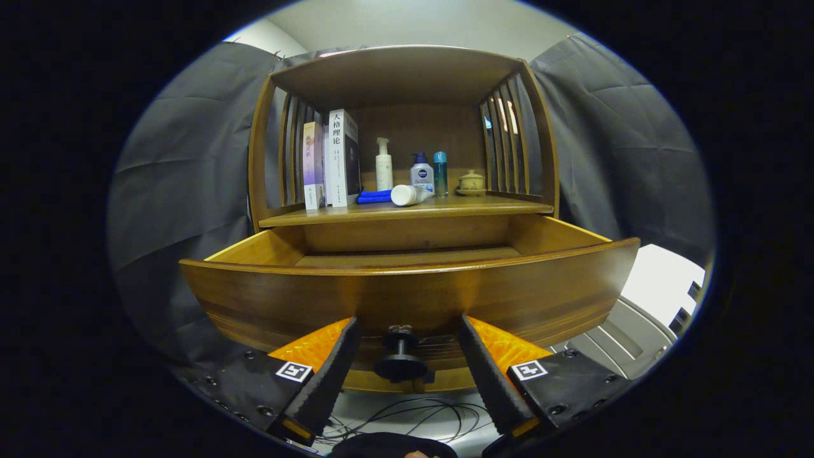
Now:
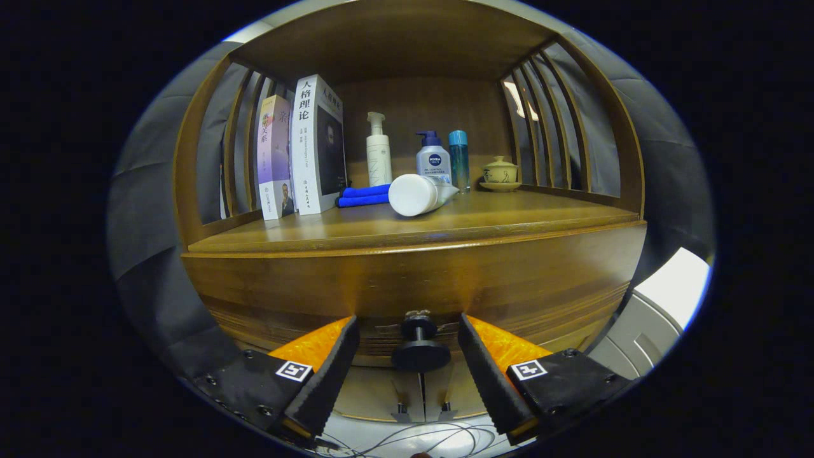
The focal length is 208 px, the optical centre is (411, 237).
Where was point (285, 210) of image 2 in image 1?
[320, 204]
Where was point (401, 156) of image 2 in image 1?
[400, 169]
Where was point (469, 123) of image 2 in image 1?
[452, 140]
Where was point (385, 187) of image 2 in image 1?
[388, 191]
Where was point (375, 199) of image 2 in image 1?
[382, 199]
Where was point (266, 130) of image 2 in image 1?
[309, 148]
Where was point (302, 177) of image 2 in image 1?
[336, 183]
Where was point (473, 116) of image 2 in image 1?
[456, 134]
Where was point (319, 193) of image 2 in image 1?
[346, 194]
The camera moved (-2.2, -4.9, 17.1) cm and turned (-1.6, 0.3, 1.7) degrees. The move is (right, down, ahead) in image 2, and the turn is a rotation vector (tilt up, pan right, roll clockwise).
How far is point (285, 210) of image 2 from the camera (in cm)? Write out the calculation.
In image 1: (320, 204)
Lens distortion: too large to triangulate
Estimated depth ≈ 27.9 cm
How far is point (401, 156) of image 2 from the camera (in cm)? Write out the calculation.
In image 1: (400, 169)
Lens distortion: too large to triangulate
Estimated depth ≈ 45.0 cm
